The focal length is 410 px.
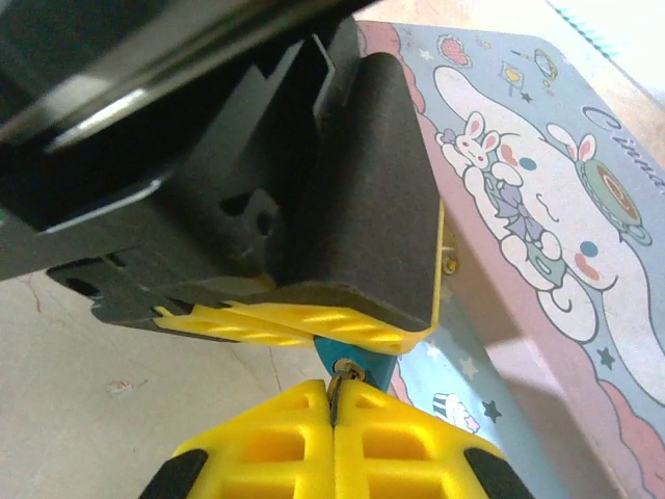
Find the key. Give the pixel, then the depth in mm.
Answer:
[336, 389], 85 mm

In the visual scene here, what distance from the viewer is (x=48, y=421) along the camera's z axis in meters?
0.119

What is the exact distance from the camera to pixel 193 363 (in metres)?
0.141

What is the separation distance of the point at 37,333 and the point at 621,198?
206 millimetres

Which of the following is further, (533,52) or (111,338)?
(533,52)

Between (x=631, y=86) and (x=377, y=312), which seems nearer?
(x=377, y=312)

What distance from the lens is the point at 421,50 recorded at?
5.85 inches

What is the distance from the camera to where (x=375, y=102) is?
7.2 centimetres

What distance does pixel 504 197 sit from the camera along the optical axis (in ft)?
0.407

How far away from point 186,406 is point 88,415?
28mm

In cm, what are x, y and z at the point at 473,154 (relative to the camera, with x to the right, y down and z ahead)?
(4.6, -3.1, 12.9)

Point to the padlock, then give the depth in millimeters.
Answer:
(356,359), 97 millimeters

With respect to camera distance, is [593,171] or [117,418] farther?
[593,171]

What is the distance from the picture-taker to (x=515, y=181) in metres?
0.130

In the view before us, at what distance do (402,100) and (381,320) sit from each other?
0.043 metres

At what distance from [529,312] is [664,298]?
0.193 feet

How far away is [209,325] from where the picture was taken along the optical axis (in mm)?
85

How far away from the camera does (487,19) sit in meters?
0.373

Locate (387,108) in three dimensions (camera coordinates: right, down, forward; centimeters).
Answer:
(1.1, -2.5, 7.2)
